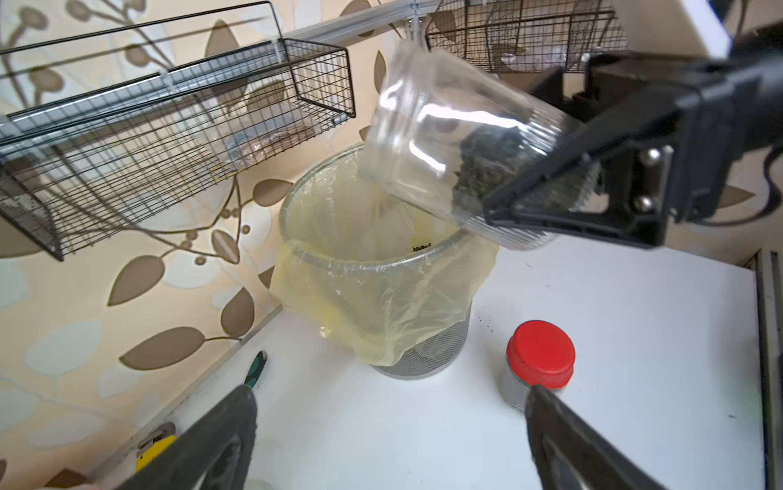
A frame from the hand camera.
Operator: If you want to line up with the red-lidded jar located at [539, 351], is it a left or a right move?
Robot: right
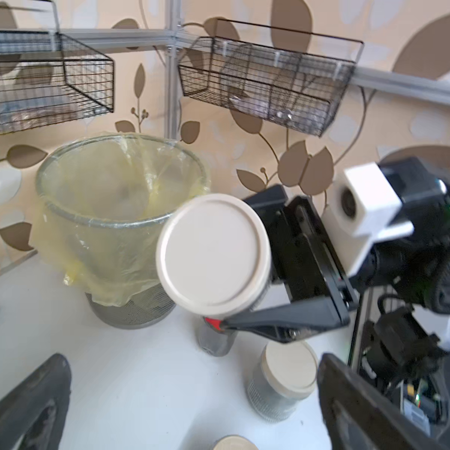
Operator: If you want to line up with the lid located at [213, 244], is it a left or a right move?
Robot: right
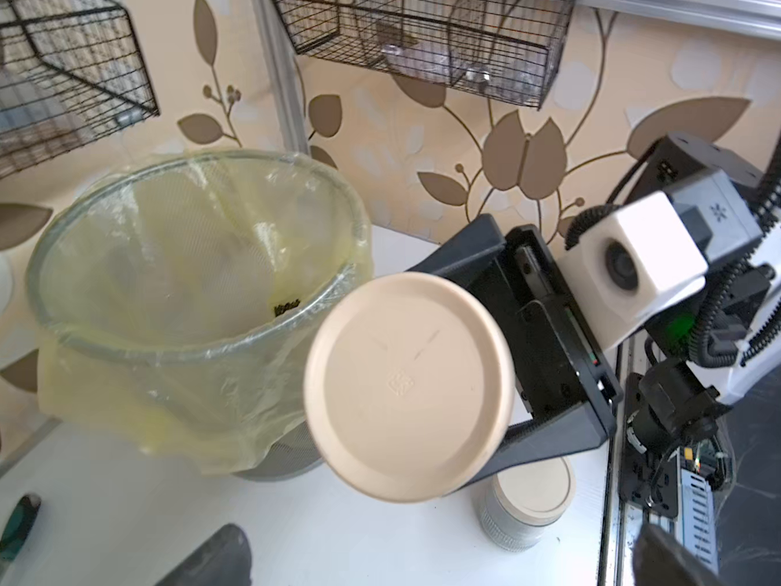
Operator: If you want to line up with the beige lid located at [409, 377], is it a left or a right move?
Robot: left
